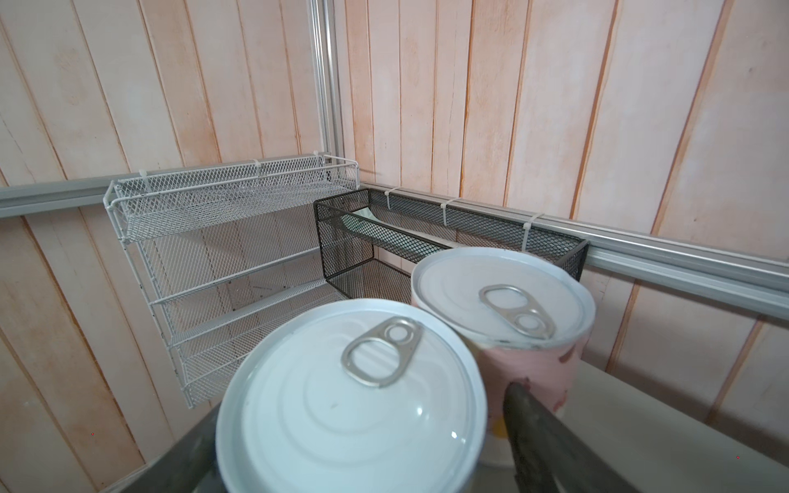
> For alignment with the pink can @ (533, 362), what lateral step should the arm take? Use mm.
56 right
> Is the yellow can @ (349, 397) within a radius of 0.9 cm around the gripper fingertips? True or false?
False
